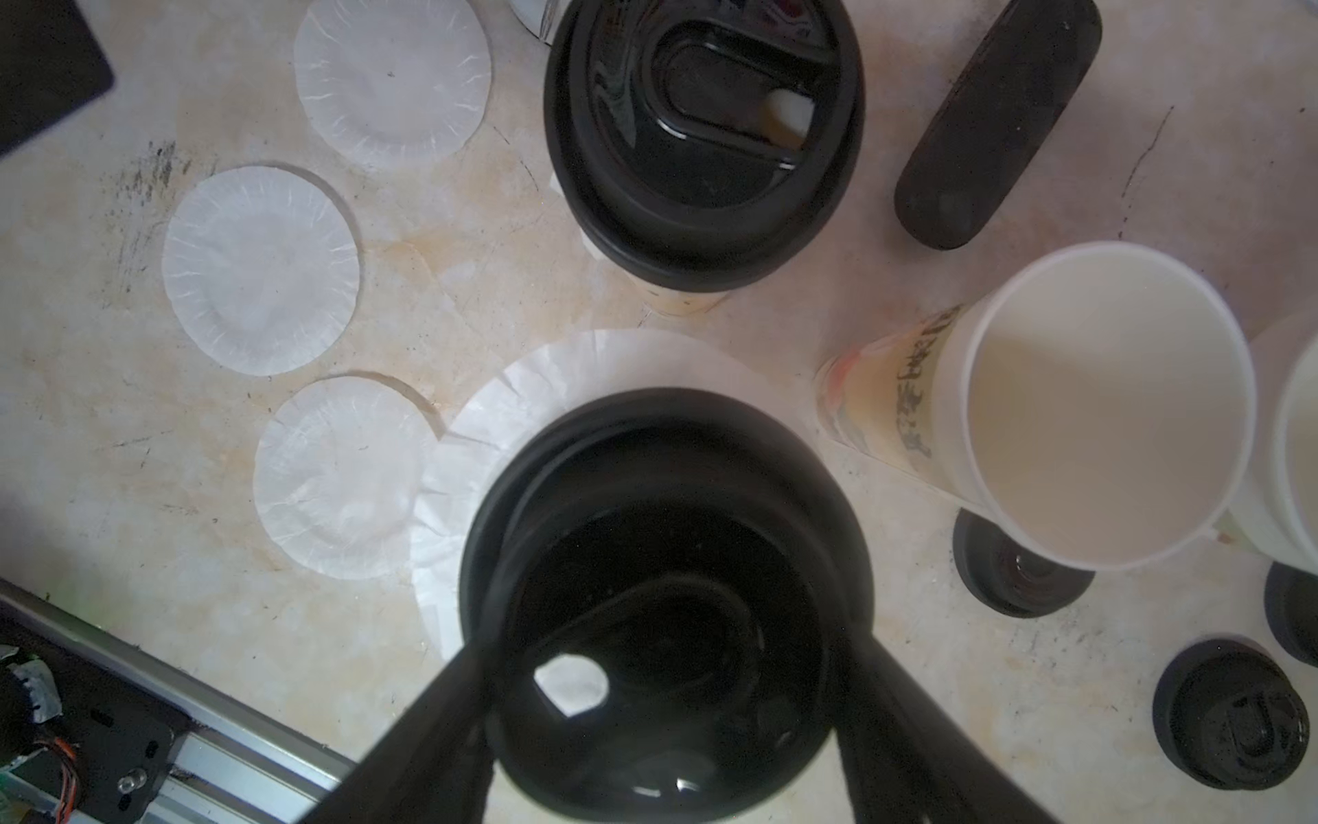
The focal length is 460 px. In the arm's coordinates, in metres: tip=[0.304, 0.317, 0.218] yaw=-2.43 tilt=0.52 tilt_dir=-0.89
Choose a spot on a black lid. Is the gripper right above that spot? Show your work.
Black lid: pixel (1018, 581)
Going straight down, the gripper lands at: (658, 506)
Error right in the picture ≈ 0.226 m
Error up in the picture ≈ -0.041 m
Picture right, in the arm's axes = (cos(yaw), sin(yaw)) = (cos(-2.43), sin(-2.43)) = (-0.757, -0.653)
Picture up, in the arm's axes = (-sin(yaw), cos(yaw)) = (0.653, -0.757)
Move = error right · picture right + error up · picture up = 0.226 · (-0.757, -0.653) + (-0.041) · (0.653, -0.757) = (-0.198, -0.117) m
Goal = tip + move = (0.304, 0.317) + (-0.198, -0.117) = (0.106, 0.200) m
Length of the move = √((-0.198)² + (-0.117)²) = 0.230 m
Lined up (within 0.02 m)? 0.230 ≥ 0.02, so no
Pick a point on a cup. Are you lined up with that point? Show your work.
Cup: pixel (1114, 345)
Going straight down, the gripper lands at: (658, 506)
Error right in the picture ≈ 0.153 m
Error up in the picture ≈ 0.074 m
Picture right, in the arm's axes = (cos(yaw), sin(yaw)) = (cos(-2.43), sin(-2.43)) = (-0.757, -0.653)
Picture up, in the arm's axes = (-sin(yaw), cos(yaw)) = (0.653, -0.757)
Move = error right · picture right + error up · picture up = 0.153 · (-0.757, -0.653) + 0.074 · (0.653, -0.757) = (-0.067, -0.156) m
Goal = tip + move = (0.304, 0.317) + (-0.067, -0.156) = (0.237, 0.161) m
Length of the move = √((-0.067)² + (-0.156)²) = 0.170 m
Lined up (within 0.02 m)? 0.170 ≥ 0.02, so no
